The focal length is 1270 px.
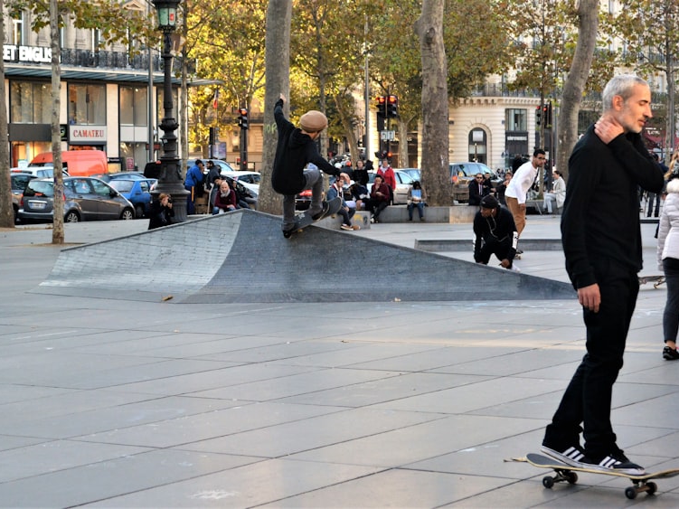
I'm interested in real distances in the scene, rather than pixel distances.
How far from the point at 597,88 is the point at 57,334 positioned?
49547 millimetres

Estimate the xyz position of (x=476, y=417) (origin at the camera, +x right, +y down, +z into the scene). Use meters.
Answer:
(0.80, 0.94, 7.36)

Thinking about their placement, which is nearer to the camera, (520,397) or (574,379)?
(574,379)

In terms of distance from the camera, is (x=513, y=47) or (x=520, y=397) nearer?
(x=520, y=397)

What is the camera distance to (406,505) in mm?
5387

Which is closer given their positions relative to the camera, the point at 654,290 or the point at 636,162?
the point at 636,162

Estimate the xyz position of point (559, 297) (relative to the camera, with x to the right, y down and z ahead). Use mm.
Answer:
(2389, 472, 13815)

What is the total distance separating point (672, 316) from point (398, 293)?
15.7 feet

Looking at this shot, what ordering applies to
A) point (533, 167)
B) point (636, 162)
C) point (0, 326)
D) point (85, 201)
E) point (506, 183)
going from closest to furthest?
point (636, 162) → point (0, 326) → point (533, 167) → point (506, 183) → point (85, 201)

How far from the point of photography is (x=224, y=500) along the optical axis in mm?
5544

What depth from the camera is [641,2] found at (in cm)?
5346

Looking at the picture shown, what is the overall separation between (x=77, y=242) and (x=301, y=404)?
19571mm

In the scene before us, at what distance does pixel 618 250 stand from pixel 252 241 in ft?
29.6

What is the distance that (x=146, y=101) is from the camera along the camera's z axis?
71682 mm

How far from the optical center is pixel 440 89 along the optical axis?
33805 mm

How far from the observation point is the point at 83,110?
67.4 meters

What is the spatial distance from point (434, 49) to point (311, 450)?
27.3 metres

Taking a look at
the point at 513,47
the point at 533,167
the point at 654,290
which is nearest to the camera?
the point at 654,290

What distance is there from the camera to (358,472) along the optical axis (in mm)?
6019

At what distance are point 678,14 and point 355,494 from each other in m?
53.9

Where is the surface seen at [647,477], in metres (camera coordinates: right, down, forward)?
(1.33, 0.97, 5.49)

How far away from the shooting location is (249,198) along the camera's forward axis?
4124 cm

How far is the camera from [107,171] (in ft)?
169
